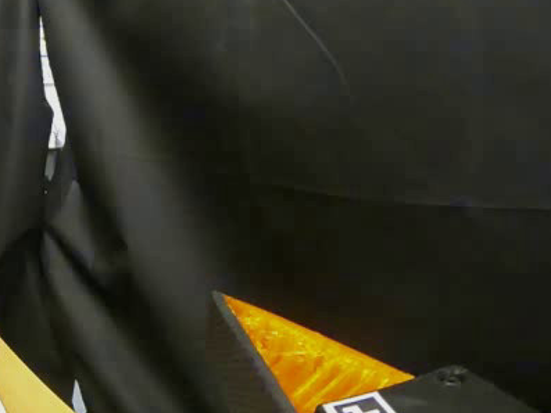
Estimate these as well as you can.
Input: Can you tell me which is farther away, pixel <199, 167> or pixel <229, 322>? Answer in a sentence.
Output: Pixel <199, 167> is the more distant one.
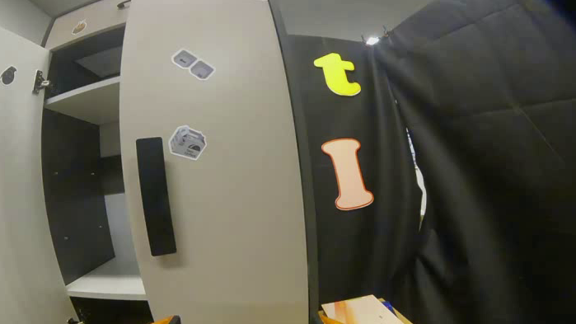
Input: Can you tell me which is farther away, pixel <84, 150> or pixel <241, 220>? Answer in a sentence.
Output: Pixel <84, 150> is the more distant one.
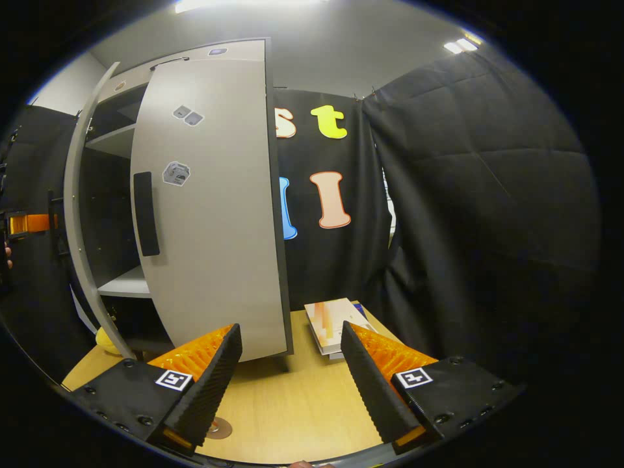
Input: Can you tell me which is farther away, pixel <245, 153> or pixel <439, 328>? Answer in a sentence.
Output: Pixel <439, 328> is the more distant one.
